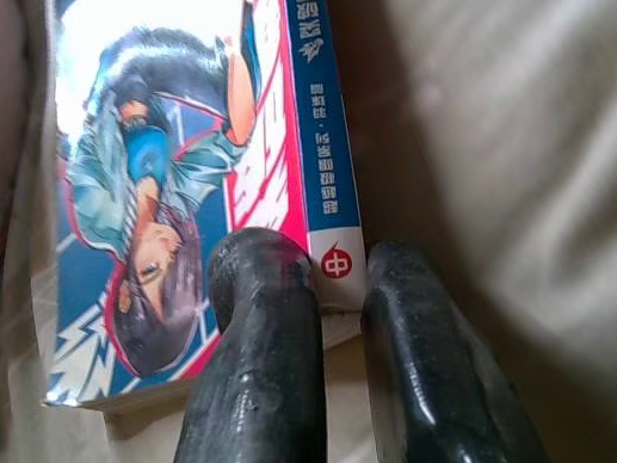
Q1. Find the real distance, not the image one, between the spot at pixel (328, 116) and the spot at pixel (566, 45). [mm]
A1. Looks like 49 mm.

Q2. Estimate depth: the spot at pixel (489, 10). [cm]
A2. About 9.6 cm.

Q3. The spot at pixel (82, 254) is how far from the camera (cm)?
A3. About 19.4 cm.

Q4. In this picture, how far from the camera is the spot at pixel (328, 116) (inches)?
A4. The camera is 4.2 in from the spot at pixel (328, 116).

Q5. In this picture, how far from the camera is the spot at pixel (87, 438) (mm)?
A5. 180 mm from the camera.

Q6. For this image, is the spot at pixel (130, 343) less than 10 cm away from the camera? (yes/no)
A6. no

